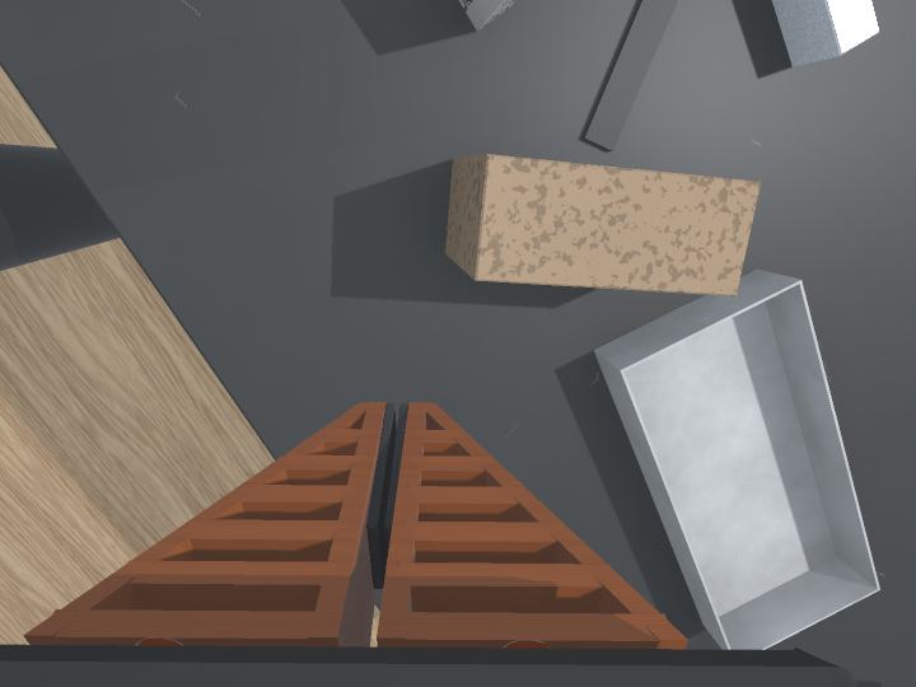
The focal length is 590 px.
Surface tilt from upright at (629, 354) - 0 degrees
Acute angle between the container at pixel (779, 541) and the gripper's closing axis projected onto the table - 65 degrees
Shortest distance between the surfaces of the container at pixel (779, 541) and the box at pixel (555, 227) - 0.031 metres
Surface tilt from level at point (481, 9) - 90 degrees
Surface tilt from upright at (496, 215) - 90 degrees
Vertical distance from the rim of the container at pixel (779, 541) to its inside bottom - 0.034 metres
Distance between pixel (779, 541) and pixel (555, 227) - 0.301 metres
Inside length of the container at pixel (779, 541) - 0.219 metres
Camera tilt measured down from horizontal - 71 degrees
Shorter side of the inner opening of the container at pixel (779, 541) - 0.102 metres
